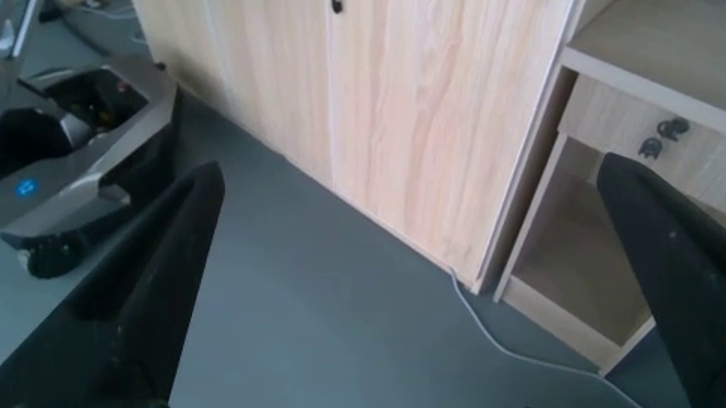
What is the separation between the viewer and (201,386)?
3.075ft

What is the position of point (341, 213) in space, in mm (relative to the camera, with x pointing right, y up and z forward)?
(-54, -25, 1183)

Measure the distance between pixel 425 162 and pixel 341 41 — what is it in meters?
0.260

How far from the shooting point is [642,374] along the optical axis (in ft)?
3.143

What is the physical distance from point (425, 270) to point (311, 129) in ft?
1.297

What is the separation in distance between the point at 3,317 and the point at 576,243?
1167 millimetres

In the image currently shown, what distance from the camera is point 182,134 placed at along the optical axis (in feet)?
4.367

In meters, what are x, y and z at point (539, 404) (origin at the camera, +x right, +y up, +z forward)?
(0.325, -0.372, 0.926)

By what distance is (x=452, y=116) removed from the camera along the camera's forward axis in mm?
793

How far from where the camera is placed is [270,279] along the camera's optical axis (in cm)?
107.5

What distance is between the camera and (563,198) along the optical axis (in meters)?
1.013

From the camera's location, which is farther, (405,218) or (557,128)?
(405,218)

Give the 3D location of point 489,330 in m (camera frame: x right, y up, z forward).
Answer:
(0.256, -0.259, 1.014)

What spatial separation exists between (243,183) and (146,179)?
0.745 feet

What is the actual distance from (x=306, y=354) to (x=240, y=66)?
640 millimetres

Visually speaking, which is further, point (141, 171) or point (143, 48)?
point (143, 48)

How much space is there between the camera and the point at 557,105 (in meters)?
0.700

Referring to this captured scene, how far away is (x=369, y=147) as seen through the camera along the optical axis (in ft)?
3.185

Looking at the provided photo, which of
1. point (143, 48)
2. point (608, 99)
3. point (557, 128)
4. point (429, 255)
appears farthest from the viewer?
point (143, 48)

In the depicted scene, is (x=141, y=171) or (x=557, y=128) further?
(x=141, y=171)

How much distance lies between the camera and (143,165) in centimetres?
107.6

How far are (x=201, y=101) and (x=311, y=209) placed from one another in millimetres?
508

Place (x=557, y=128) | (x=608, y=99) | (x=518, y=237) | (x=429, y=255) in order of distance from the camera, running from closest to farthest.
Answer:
(x=608, y=99) → (x=557, y=128) → (x=518, y=237) → (x=429, y=255)
